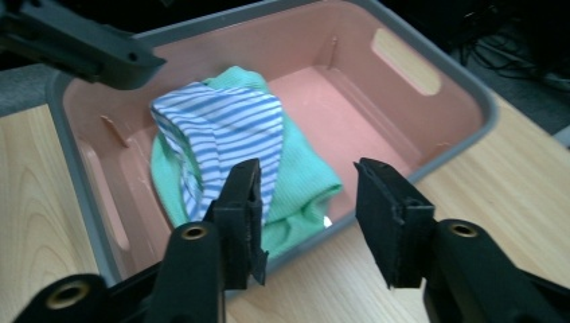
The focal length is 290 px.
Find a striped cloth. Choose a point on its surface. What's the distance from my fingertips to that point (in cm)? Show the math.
Where the fingertips would meet: at (307, 183), depth ≈ 11.2 cm
Striped cloth: at (218, 124), depth ≈ 25.0 cm
Ahead = object depth - fingertip depth = 25.0 - 11.2 = 13.8 cm
Right of the fingertips ≈ -6.5 cm
Down from the fingertips ≈ -4.1 cm
Distance = √(ahead² + right² + down²) = √(13.8² + (-6.5)² + (-4.1)²) = 15.8 cm
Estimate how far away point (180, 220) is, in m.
0.221
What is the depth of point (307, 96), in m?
0.314
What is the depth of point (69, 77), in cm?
19.1
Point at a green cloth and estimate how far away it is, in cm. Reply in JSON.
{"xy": [307, 185], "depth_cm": 22.4}
